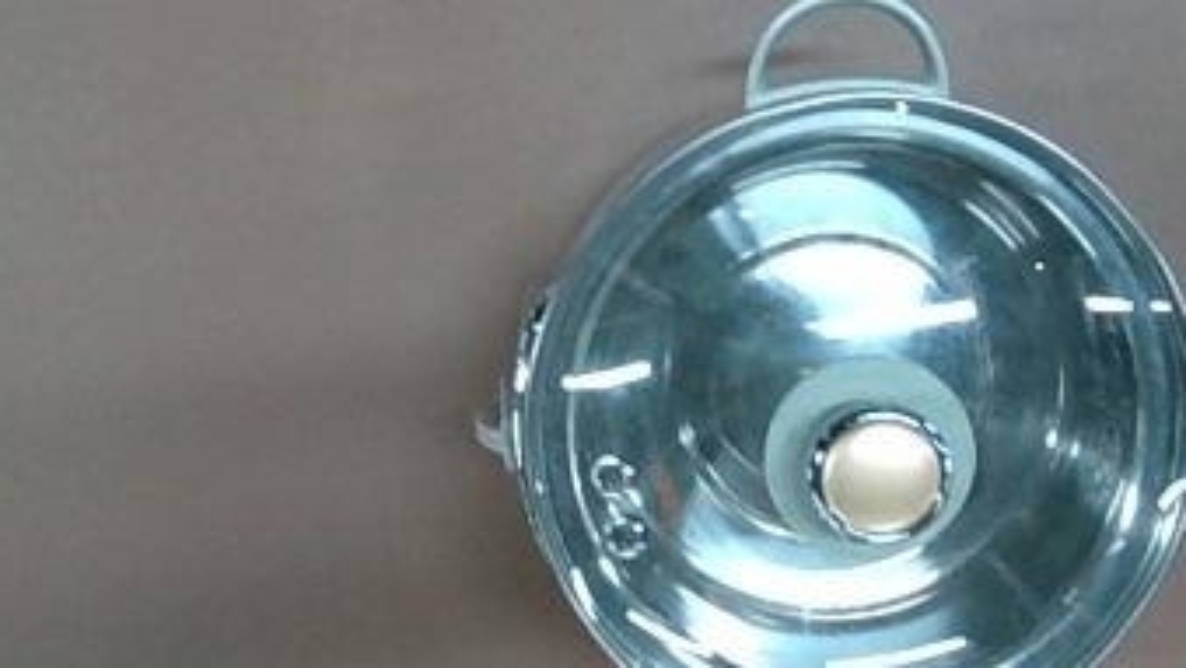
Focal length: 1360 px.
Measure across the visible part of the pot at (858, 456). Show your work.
Actual span ≈ 27.4 cm
Edges: (614, 198), (1106, 650)
Apparent span = √((1106 - 614)² + (650 - 198)²) = 668 px
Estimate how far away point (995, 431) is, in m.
0.56
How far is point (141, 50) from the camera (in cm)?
58.8
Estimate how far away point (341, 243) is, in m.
0.60
